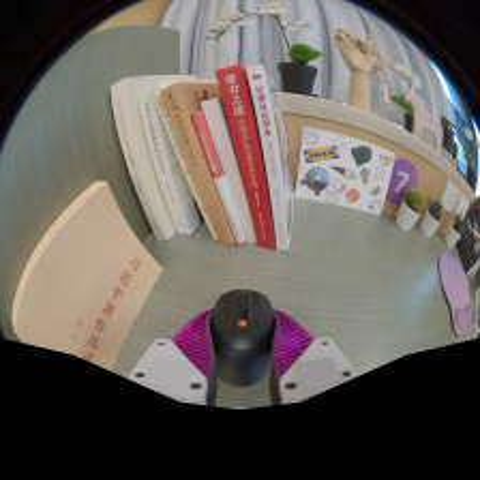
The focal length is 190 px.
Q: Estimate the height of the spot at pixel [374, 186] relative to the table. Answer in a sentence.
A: The spot at pixel [374, 186] is 6.1cm above the table.
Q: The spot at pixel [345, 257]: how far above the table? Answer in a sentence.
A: Relative to the table, the height of the spot at pixel [345, 257] is 0.0cm.
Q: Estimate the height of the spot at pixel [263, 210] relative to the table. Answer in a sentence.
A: Measured up from the table, the spot at pixel [263, 210] is at 7.0cm.
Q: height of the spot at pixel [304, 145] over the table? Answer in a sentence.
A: Measured up from the table, the spot at pixel [304, 145] is at 11.3cm.
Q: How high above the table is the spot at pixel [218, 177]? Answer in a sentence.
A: Relative to the table, the height of the spot at pixel [218, 177] is 11.3cm.
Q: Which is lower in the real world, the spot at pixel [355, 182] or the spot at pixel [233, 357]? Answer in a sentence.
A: Of the spot at pixel [355, 182] and the spot at pixel [233, 357], the spot at pixel [355, 182] is lower.
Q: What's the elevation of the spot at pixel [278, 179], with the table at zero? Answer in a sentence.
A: Relative to the table, the height of the spot at pixel [278, 179] is 11.6cm.
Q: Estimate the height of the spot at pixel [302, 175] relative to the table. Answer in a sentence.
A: Measured up from the table, the spot at pixel [302, 175] is at 5.2cm.
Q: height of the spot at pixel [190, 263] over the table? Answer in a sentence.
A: Measured up from the table, the spot at pixel [190, 263] is at 0.0cm.
